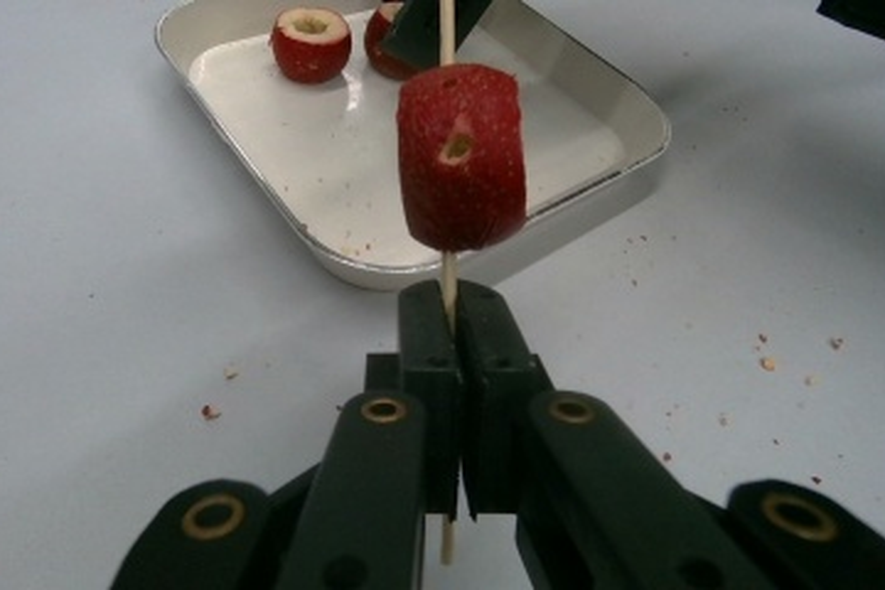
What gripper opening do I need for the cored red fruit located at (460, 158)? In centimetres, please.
~1.9 cm

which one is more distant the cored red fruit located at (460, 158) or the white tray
the white tray

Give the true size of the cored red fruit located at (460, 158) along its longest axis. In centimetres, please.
~2.8 cm

